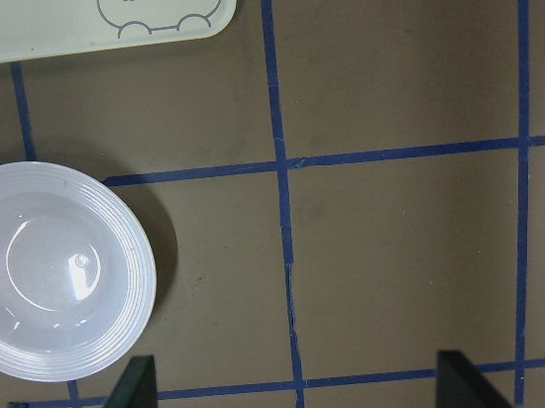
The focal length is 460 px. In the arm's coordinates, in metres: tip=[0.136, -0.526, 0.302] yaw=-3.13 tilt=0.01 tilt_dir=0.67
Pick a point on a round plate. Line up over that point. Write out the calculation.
Round plate: pixel (49, 266)
Where the gripper would land: (273, 218)
Offset right in the image: about -0.232 m
Offset up in the image: about -0.044 m
Image right, in the arm's axes = (cos(yaw), sin(yaw)) = (cos(-3.13), sin(-3.13)) = (-1.000, -0.012)
Image up, in the arm's axes = (-sin(yaw), cos(yaw)) = (0.012, -1.000)
Move = offset right * image right + offset up * image up = -0.232 * (-1.000, -0.012) + (-0.044) * (0.012, -1.000) = (0.231, 0.047) m
Target = tip + move = (0.136, -0.526) + (0.231, 0.047) = (0.367, -0.479) m
Length of the move = sqrt(0.231^2 + 0.047^2) = 0.236 m
Lined up before the move (within 0.02 m)? 0.236 >= 0.02, so no
